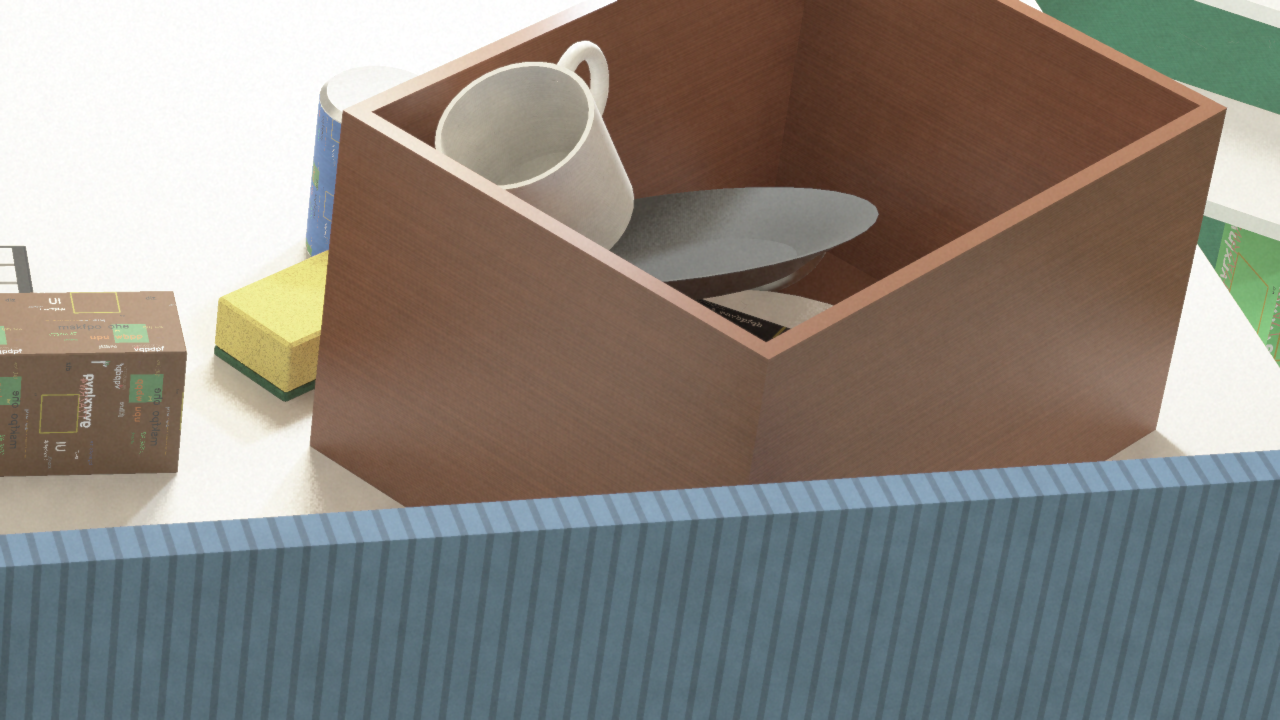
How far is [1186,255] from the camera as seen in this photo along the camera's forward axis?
266.3 cm

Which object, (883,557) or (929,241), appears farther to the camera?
(929,241)

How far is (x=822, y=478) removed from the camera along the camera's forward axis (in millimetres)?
2452

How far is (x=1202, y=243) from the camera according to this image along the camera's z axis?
446.4 cm

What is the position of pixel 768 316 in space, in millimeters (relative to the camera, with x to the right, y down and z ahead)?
(75, -26, 2753)

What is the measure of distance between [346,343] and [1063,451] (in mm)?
415

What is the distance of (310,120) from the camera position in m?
2.911

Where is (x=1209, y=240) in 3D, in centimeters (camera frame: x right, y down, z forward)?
(54.3, -11.4, 447.0)

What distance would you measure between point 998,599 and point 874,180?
0.933m

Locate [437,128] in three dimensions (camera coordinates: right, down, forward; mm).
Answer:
(-108, -124, 2505)

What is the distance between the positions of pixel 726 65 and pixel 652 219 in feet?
0.478

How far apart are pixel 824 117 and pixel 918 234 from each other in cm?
9.1

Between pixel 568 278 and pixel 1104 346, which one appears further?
pixel 1104 346

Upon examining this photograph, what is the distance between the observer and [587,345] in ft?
7.996

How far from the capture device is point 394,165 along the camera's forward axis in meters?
2.489

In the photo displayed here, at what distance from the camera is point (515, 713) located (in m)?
1.858

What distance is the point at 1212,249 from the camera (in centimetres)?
445.7

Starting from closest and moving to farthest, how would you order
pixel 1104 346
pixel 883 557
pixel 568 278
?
pixel 883 557 → pixel 568 278 → pixel 1104 346

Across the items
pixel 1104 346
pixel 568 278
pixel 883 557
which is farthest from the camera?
pixel 1104 346

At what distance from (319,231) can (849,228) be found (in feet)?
1.188

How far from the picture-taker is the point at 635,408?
2.430m

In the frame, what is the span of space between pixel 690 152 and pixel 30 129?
0.413 metres
